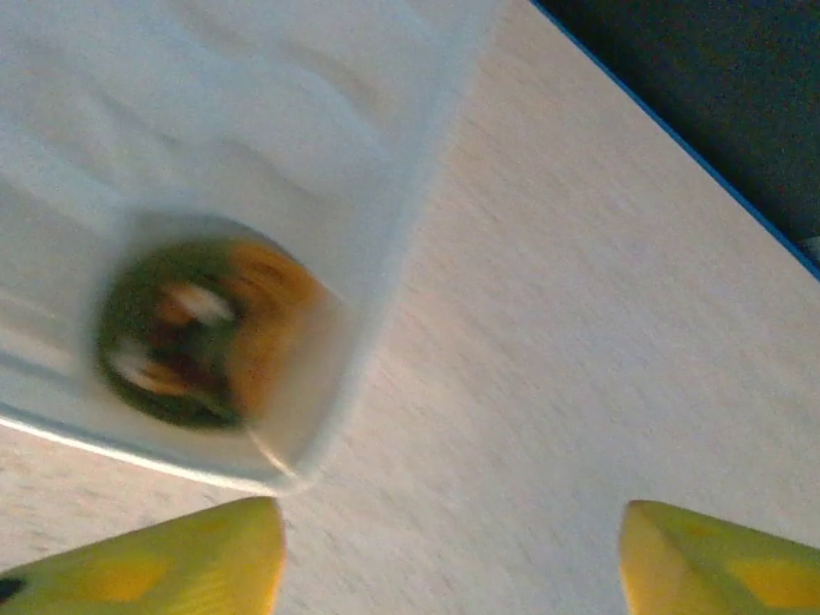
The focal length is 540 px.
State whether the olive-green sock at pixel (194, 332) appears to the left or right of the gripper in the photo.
left
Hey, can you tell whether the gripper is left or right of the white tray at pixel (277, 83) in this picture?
right
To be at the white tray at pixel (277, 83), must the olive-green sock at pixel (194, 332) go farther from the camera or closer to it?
farther
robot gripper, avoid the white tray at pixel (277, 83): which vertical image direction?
down
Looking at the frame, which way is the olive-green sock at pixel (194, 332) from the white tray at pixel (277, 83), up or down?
down
